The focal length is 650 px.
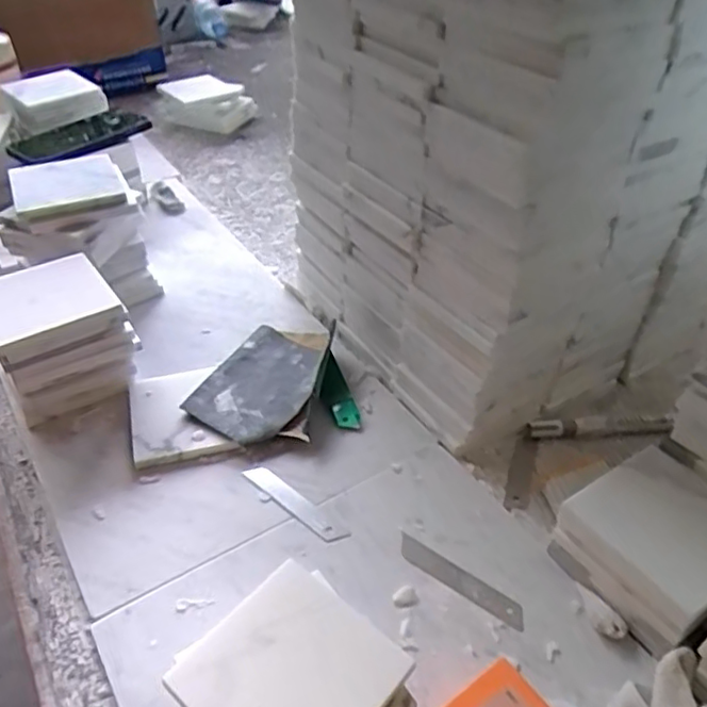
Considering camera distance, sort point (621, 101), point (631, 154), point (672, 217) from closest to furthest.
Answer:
point (621, 101) < point (631, 154) < point (672, 217)

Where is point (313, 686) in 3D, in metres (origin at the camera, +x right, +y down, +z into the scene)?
(-0.022, 0.182, 0.358)

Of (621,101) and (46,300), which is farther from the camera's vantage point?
(46,300)

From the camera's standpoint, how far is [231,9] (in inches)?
60.09

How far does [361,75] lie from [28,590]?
1.532 ft

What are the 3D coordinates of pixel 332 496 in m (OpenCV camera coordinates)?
(-0.017, 0.116, 0.530)

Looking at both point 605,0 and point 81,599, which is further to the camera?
point 81,599

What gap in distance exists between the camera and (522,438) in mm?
597

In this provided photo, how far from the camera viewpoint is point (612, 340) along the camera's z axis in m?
0.61

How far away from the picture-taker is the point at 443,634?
443 mm

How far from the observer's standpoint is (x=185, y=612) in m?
0.45

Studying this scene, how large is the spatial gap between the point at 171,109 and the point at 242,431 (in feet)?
2.43

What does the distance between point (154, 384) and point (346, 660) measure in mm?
340

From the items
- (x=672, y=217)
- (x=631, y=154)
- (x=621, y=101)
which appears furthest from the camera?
(x=672, y=217)

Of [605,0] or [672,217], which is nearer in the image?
[605,0]

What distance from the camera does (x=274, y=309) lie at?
0.73 meters

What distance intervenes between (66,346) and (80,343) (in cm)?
1.1

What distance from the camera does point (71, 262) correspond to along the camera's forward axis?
614mm

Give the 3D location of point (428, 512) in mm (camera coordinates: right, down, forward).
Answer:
(60, 126, 519)

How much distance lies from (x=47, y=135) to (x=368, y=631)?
0.80m

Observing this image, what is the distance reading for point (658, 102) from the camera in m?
0.43

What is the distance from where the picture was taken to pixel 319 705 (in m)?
0.35

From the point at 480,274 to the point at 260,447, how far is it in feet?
0.78
